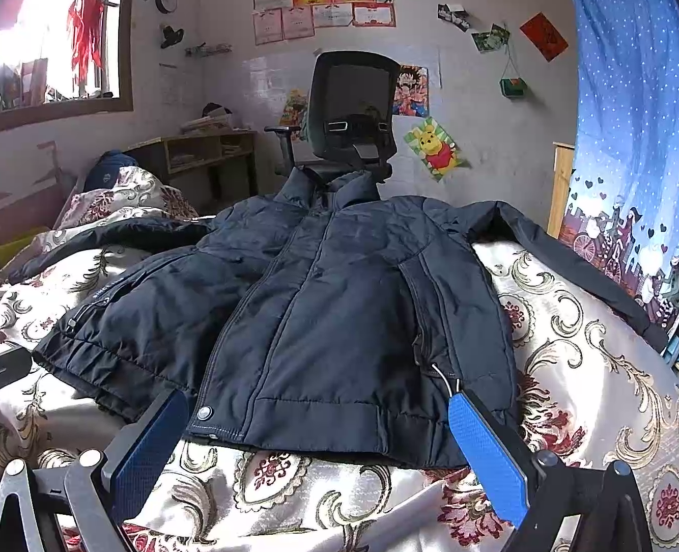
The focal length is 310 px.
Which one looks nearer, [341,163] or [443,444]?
[443,444]

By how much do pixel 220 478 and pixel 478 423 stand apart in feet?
0.661

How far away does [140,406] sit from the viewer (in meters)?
0.217

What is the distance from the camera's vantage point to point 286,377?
0.783 ft

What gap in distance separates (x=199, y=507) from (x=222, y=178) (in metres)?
2.273

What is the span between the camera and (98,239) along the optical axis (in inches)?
16.83

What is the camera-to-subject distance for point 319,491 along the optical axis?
0.184 metres

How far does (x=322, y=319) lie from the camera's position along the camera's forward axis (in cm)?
29.0

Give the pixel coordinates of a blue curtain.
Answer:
[640, 115]

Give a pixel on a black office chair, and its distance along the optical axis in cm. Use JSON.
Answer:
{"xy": [355, 110], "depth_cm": 119.4}

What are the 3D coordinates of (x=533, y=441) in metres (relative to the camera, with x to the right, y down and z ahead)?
(0.157, 0.126, 0.186)

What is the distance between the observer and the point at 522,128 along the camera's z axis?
5.780 feet

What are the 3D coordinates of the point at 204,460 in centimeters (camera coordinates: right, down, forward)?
(-10.8, 14.8, 20.3)

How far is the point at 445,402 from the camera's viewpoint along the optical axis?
0.747 feet

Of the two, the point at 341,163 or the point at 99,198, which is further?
the point at 341,163

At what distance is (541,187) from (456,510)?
2419 millimetres

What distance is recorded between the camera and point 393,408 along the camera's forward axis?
0.216m

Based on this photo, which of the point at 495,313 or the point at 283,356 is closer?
the point at 283,356

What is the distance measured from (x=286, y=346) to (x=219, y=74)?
228.1cm
